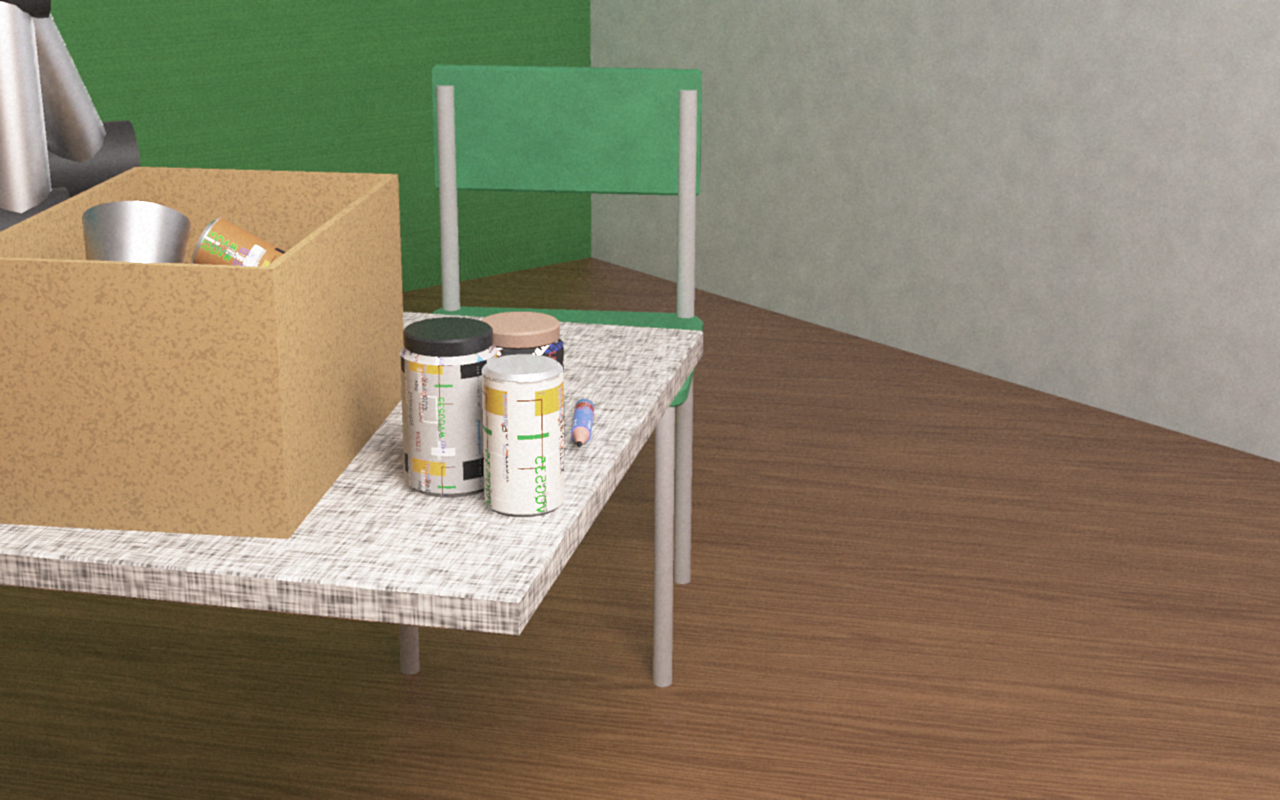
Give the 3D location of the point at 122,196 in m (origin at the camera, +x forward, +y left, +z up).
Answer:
(1.740, 0.488, 0.192)

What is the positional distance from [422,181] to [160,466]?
11.408ft

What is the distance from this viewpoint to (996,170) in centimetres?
408.6

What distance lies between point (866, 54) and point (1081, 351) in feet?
2.899

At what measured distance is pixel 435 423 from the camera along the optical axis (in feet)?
5.012

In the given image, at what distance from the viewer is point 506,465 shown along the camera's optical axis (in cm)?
149.5

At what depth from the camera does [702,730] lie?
102.13 inches

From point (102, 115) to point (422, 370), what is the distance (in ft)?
9.898

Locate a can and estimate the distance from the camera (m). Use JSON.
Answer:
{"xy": [523, 435], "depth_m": 1.484}

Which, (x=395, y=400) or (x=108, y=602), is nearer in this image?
(x=395, y=400)

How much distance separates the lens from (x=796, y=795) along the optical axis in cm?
242.5

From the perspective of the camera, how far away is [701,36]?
475.5 cm

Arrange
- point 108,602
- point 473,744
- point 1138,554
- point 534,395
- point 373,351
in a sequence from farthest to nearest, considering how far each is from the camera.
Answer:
point 1138,554 > point 108,602 > point 473,744 > point 373,351 > point 534,395

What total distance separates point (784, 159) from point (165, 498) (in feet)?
10.807

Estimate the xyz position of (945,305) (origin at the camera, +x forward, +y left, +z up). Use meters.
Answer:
(4.280, -0.708, 0.219)

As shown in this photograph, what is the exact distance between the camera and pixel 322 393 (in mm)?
1539

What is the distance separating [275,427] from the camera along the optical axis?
1.435 metres
